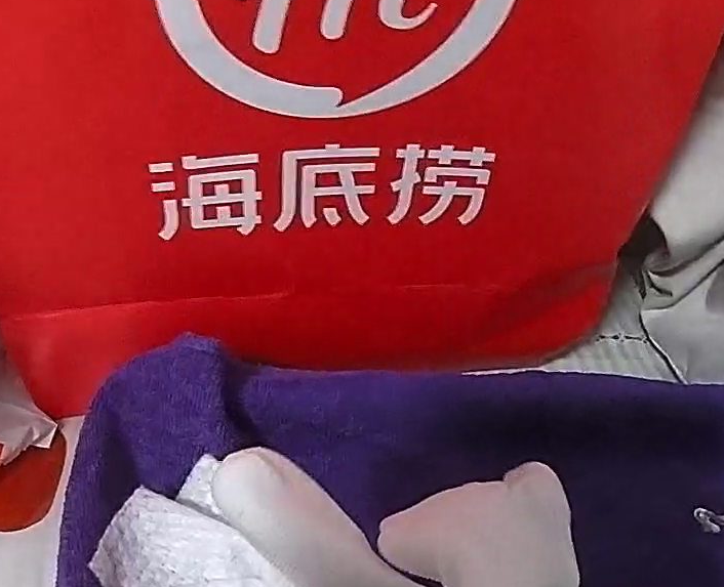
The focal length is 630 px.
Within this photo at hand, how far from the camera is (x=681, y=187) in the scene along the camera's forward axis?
228mm

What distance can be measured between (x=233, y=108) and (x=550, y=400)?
0.449 ft

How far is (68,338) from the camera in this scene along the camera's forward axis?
0.201 meters

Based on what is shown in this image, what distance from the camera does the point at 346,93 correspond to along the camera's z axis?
16.1 cm

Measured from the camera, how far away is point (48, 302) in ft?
0.623

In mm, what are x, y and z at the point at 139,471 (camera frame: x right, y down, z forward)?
(-68, 49, 177)

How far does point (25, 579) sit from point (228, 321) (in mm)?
110

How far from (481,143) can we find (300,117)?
0.051m

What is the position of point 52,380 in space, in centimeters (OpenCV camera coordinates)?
(-11.4, 2.4, 21.2)

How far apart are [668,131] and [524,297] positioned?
0.258ft

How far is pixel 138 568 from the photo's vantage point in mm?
156

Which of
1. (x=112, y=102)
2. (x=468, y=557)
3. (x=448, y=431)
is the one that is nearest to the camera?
(x=468, y=557)

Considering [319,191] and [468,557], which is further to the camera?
[319,191]

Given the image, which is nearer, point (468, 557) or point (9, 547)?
point (468, 557)

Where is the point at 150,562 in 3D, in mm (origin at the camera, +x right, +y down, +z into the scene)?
(-62, 70, 157)

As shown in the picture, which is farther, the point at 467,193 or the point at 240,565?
the point at 467,193

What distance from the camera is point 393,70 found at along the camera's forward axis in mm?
158

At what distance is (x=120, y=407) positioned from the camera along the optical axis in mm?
180

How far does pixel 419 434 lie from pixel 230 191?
9.8 centimetres

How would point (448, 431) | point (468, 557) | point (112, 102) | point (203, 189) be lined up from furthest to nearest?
point (448, 431), point (203, 189), point (112, 102), point (468, 557)

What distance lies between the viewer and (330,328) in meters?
0.214

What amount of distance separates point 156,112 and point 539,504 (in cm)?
13.8

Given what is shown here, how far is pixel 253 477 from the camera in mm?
123
